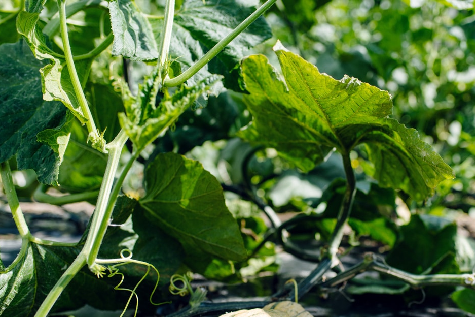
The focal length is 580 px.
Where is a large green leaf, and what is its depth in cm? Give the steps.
Pixel: (333, 123)
Opposite edges: (244, 79), (448, 177)
Apparent size = √((448 - 244)² + (177 - 79)²) = 226 px
Real size ≈ 24.7 cm
Depth = focal length × real size / apparent size = 580 × 24.7 / 226 = 63.4 cm
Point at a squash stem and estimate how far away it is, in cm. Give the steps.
Pixel: (13, 200)
Opposite edges: (2, 162), (25, 239)
Apparent size = √((25 - 2)² + (239 - 162)²) = 80 px
Real size ≈ 7.6 cm
Depth = focal length × real size / apparent size = 580 × 7.6 / 80 = 55.1 cm
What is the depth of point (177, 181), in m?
0.627
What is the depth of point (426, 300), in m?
0.831
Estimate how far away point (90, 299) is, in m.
0.641
